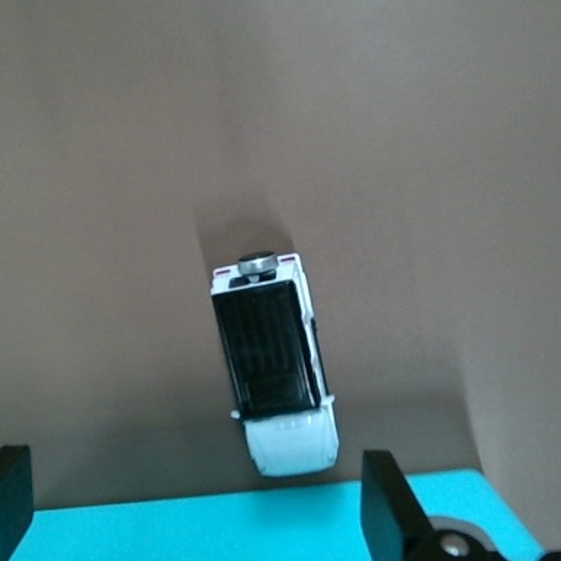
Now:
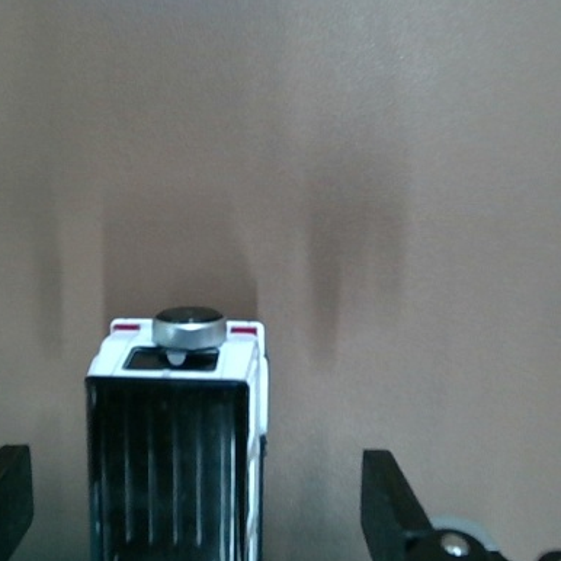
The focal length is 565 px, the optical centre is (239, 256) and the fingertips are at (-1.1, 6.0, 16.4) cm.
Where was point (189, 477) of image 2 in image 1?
[275, 334]
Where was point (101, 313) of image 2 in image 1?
[204, 270]
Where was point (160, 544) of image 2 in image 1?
[267, 372]
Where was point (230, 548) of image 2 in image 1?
[303, 369]
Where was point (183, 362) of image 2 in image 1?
[258, 280]
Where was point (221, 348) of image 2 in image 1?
[277, 269]
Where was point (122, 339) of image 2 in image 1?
[223, 277]
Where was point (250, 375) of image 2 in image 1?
[295, 277]
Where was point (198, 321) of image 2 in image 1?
[261, 257]
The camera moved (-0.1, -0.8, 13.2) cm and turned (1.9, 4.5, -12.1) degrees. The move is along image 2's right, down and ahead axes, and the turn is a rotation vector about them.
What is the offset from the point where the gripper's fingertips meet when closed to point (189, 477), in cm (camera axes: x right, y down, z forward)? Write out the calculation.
Same point in image 1: (275, 334)
Lens distortion: small
Without the rotation = (275, 334) rotated by (-1.9, -4.5, 12.1) degrees = (212, 354)
Parallax in y = 354 - 477 = -123 px
Pixels from centre = 354 - 256 = 98 px
Depth = (focal length * move down - pixels from centre * move ahead) / parallax = (565 * (-0.8) - 98 * 13.2) / (-123) = (-452 - 1293.6) / (-123) = -1745.6 / (-123) = 14.2 cm
Right of the camera = (x - centre x) * depth / focal length = (189 - 239) * 14.2 / 565 = -1.3 cm
Down from the camera = (y - centre y) * depth / focal length = (477 - 256) * 14.2 / 565 = 5.6 cm
Offset = (right, down, depth) - fingertips = (-1.3, 5.6, 14.2) - (-1.1, 6.0, 16.4) = (-0.2, -0.4, -2.2) cm
Between the fingers? yes
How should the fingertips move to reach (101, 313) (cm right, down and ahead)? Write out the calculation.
Same point in image 1: (204, 270)
Lens distortion: small
Without the rotation = (204, 270) rotated by (-1.9, -4.5, 12.1) degrees = (155, 276)
Parallax in x = 155 - 101 = 54 px
Pixels from centre = 155 - 239 = -84 px
Depth = (focal length * move right - pixels from centre * move ahead) / parallax = (565 * (-0.1) - (-84) * 13.2) / 54 = (-56.5 - (-1108.8)) / 54 = 1052.3 / 54 = 19.5 cm
Right of the camera = (x - centre x) * depth / focal length = (101 - 239) * 19.5 / 565 = -4.8 cm
Down from the camera = (y - centre y) * depth / focal length = (313 - 256) * 19.5 / 565 = 2.0 cm
Offset = (right, down, depth) - fingertips = (-4.8, 2.0, 19.5) - (-1.1, 6.0, 16.4) = (-3.7, -4.0, 3.1) cm
Between the fingers? no
